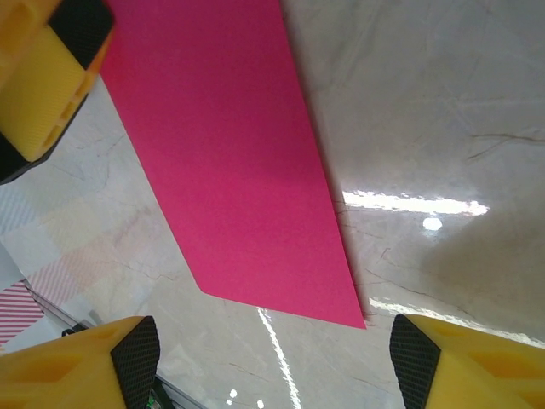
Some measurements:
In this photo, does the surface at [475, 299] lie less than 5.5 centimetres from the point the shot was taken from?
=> no
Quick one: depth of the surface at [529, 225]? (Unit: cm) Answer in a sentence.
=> The distance between the lens and the surface at [529, 225] is 7.4 centimetres.
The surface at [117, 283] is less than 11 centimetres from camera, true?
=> no
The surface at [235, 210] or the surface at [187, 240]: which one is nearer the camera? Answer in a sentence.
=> The surface at [235, 210] and the surface at [187, 240] differ in depth, and the closer of them is the surface at [235, 210].
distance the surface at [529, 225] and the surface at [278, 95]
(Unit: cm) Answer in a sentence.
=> The surface at [278, 95] lies at a distance from the surface at [529, 225] of about 6.9 centimetres.
